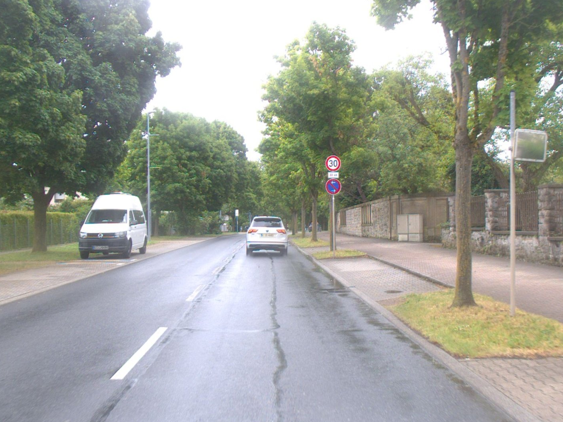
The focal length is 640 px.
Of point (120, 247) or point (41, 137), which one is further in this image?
point (120, 247)

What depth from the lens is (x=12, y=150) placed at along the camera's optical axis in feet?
56.2

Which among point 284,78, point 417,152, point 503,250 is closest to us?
point 503,250

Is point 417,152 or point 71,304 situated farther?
point 417,152

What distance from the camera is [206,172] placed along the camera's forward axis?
54947 millimetres

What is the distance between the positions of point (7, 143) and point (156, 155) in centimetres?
3344

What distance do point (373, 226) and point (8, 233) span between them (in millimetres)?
23033

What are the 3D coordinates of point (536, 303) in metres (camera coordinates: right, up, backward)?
(4.11, -1.42, -10.34)

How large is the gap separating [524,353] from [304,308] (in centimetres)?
466

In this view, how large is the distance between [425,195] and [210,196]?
108ft

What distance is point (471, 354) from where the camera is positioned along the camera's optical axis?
7.17m

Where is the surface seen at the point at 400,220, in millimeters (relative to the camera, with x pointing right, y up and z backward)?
(6611, -487, -35676)

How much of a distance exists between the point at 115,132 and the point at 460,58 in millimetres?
19392

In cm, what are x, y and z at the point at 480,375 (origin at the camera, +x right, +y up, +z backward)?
(193, -152, -625)

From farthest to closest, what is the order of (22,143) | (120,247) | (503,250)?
(120,247) > (503,250) > (22,143)

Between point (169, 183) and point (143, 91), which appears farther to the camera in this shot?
point (169, 183)

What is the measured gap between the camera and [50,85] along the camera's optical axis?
1864 centimetres

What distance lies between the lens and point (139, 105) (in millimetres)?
28199

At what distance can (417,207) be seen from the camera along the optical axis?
35398mm

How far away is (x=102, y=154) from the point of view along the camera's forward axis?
87.9ft

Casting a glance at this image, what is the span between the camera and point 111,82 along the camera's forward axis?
991 inches

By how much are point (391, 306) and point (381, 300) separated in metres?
1.16

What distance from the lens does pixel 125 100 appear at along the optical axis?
1000 inches
